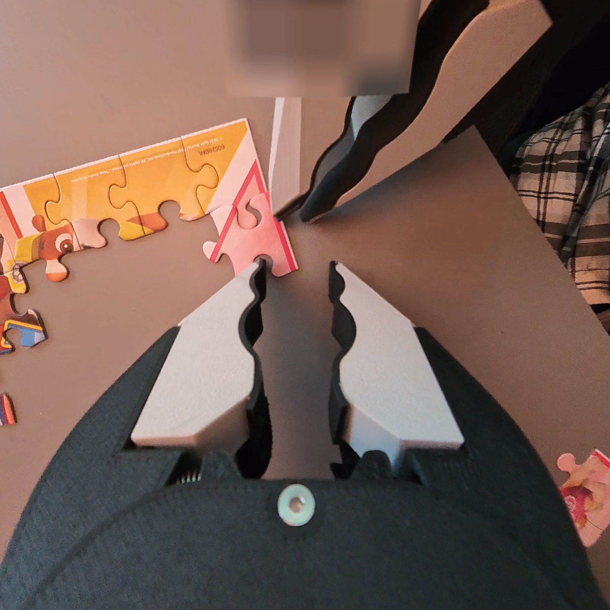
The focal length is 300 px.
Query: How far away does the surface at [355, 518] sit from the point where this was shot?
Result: 4.9 cm
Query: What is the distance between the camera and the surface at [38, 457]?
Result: 16.4 cm
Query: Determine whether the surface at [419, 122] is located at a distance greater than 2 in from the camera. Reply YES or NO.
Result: YES
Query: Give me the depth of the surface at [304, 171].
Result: 11.0 cm
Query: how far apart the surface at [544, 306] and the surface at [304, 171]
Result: 14.6 cm
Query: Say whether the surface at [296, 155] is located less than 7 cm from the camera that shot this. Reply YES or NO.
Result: NO
